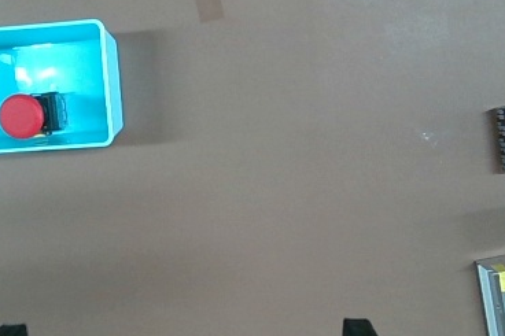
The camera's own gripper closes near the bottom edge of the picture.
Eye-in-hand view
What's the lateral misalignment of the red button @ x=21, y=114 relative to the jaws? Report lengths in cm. 16.0cm to the left.
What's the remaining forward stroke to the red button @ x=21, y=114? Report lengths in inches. 11.4in.
